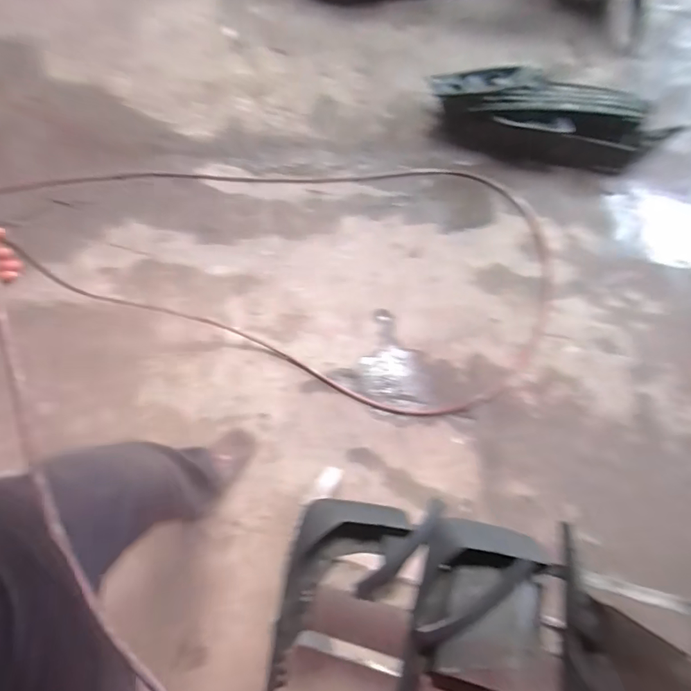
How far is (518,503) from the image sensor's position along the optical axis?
1.169 meters

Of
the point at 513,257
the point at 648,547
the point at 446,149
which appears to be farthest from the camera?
the point at 446,149

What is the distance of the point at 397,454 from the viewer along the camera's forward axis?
4.146 feet

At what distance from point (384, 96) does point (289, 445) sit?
1.351 metres

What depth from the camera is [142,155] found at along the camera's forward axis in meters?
1.799

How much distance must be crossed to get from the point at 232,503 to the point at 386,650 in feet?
1.883

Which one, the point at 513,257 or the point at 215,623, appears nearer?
the point at 215,623

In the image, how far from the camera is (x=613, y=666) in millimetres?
739

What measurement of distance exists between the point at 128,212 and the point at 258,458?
1.078m

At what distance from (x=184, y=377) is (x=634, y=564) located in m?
1.345

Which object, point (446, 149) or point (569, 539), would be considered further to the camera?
point (446, 149)

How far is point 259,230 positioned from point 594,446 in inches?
49.90

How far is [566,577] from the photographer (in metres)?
0.829

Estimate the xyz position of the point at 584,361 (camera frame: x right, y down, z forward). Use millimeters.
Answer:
(733, 48, 1345)

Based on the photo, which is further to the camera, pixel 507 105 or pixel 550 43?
pixel 550 43

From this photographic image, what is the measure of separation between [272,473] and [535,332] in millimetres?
916

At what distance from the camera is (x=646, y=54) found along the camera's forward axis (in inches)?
67.02

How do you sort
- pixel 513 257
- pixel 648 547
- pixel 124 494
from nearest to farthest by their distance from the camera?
pixel 124 494 < pixel 648 547 < pixel 513 257

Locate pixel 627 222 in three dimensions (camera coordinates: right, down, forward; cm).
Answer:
(97.1, -42.3, 150.7)

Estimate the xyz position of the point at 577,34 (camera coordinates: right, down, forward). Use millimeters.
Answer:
(912, -1223, 1727)

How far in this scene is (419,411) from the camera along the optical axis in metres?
1.298

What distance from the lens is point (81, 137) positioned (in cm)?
184.9

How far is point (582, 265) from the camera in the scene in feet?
4.808
